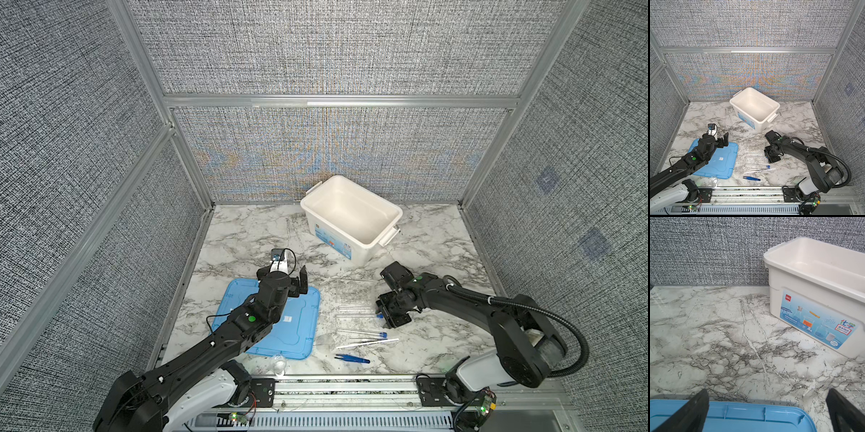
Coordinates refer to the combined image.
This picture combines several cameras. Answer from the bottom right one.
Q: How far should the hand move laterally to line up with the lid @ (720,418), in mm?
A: 85 left
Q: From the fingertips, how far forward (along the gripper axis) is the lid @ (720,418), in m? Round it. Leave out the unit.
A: 0.07
